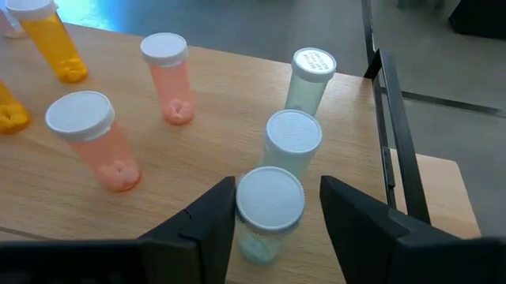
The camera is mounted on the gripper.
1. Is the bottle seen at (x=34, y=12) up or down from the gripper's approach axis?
up
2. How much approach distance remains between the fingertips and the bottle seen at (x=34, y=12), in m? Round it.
0.08
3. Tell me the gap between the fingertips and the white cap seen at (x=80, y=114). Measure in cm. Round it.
9
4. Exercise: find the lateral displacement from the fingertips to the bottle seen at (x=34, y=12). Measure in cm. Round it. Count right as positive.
-15
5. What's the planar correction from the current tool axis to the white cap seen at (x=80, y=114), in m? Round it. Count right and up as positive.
-0.09, 0.03
